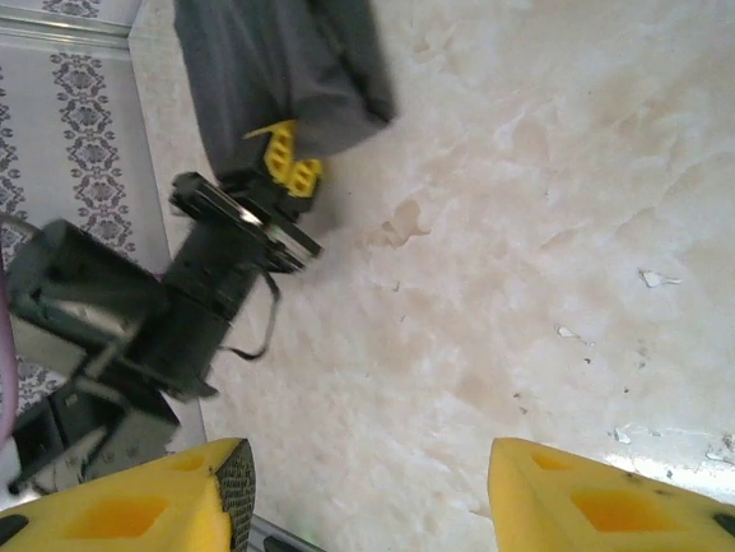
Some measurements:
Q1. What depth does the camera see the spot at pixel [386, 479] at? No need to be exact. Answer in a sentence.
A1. The depth is 393mm.

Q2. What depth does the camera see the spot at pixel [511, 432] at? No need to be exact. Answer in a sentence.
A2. The depth is 288mm.

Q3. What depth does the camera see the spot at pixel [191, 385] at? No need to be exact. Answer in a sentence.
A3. The depth is 306mm.

